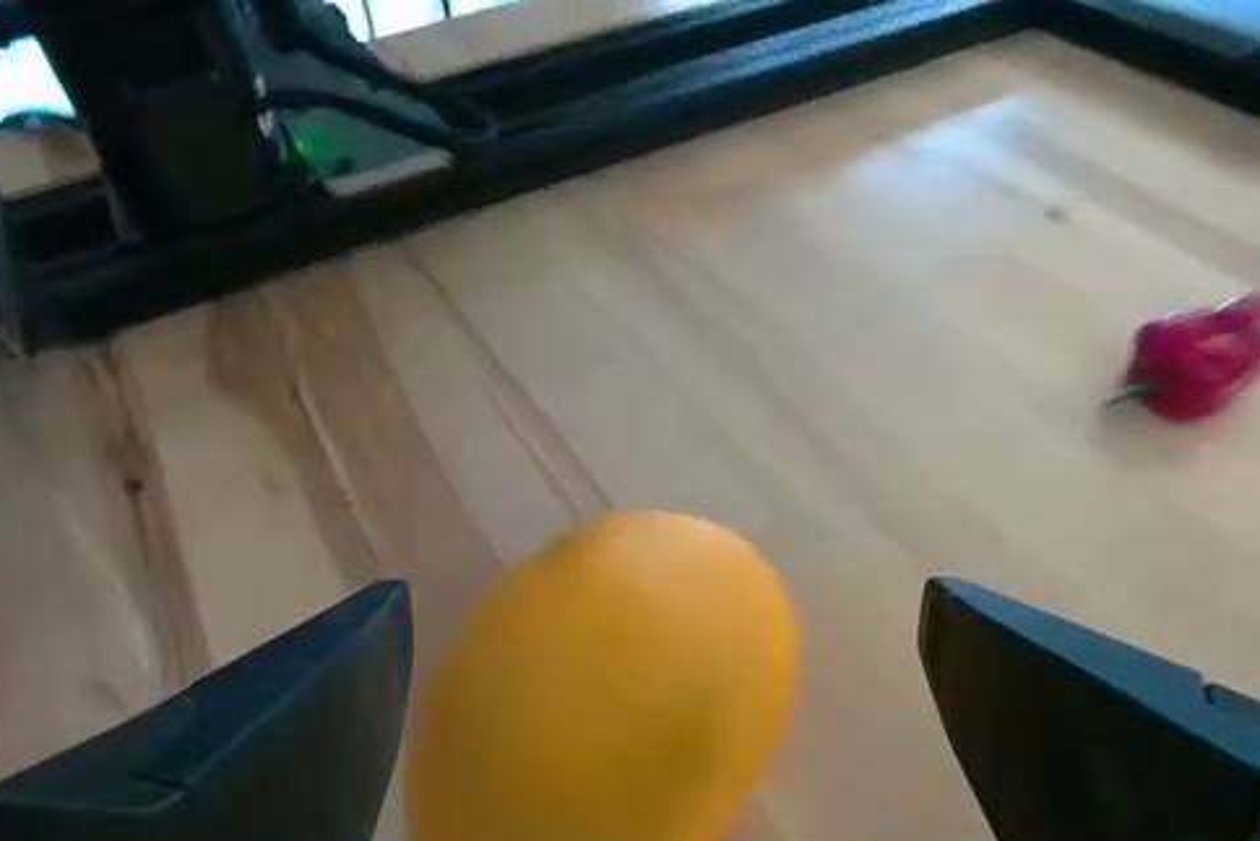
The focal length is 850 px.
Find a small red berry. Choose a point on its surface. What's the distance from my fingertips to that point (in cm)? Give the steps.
Where the fingertips would meet: pixel (686, 617), depth ≈ 10.9 cm
Small red berry: pixel (1204, 358), depth ≈ 21.6 cm
Forward = object depth - fingertip depth = 21.6 - 10.9 = 10.7 cm
Right of the fingertips ≈ 14.4 cm
Down from the fingertips ≈ -4.8 cm
Distance = sqrt(forward^2 + right^2 + down^2) = sqrt(10.7^2 + 14.4^2 + (-4.8)^2) = 18.6 cm
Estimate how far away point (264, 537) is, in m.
0.21
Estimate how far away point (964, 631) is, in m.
0.10
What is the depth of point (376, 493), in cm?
22.3
